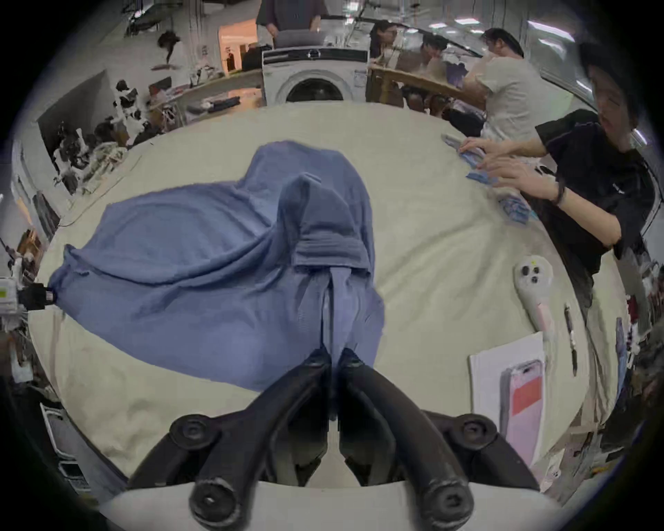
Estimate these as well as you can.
Depth estimate for the spot at pixel (479, 238), please.
Answer: 25 centimeters
Tell me the distance from the viewpoint to the spot at pixel (416, 358).
Answer: 17 centimeters
Which of the two, the spot at pixel (208, 113) or the spot at pixel (249, 190), is further from the camera?
Answer: The spot at pixel (208, 113)
Estimate the distance between the camera and the spot at pixel (212, 347).
Answer: 16 centimeters
